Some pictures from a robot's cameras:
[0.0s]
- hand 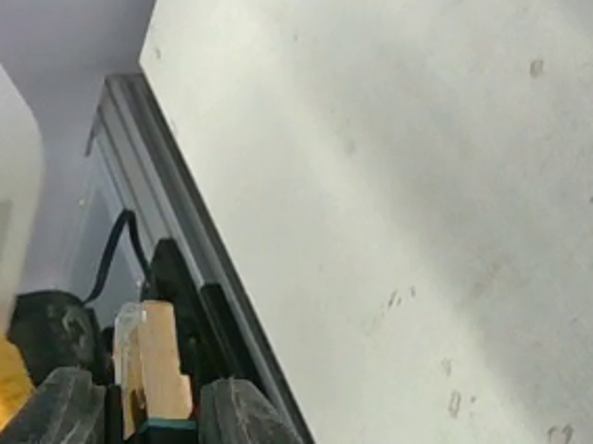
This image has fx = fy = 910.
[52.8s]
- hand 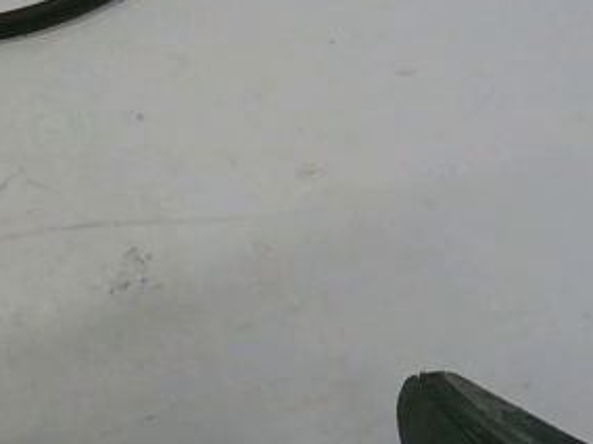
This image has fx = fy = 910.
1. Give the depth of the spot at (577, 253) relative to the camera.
roughly 9.2 inches
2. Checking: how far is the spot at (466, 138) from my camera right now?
roughly 9.8 inches
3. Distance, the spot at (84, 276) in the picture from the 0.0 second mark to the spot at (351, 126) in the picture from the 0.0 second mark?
roughly 17.9 inches
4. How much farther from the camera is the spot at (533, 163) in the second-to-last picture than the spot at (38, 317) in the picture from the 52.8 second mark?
6.9 inches
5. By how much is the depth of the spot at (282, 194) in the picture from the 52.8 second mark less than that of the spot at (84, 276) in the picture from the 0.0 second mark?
24.7 inches
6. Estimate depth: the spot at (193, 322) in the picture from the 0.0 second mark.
roughly 23.9 inches
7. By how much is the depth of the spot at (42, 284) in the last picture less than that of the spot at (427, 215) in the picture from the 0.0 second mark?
8.8 inches
